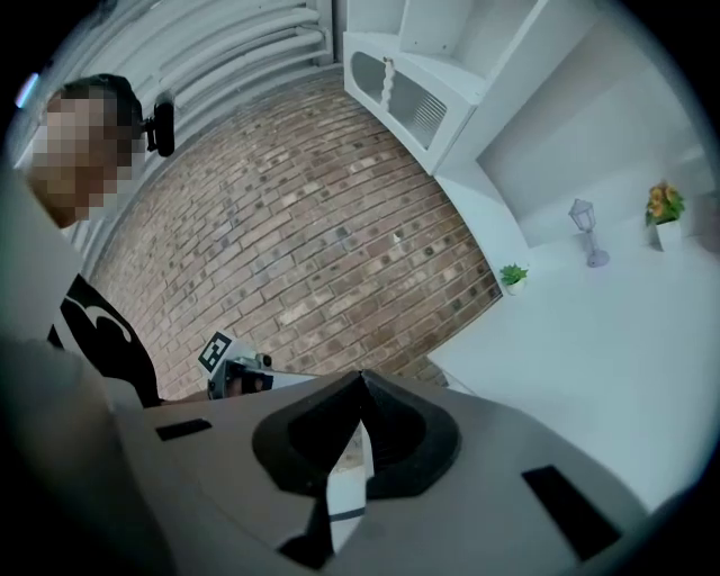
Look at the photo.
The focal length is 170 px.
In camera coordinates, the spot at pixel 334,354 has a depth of 23.2 in.
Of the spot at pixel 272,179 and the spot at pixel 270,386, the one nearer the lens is the spot at pixel 270,386.
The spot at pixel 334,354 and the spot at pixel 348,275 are 11.6 in apart.
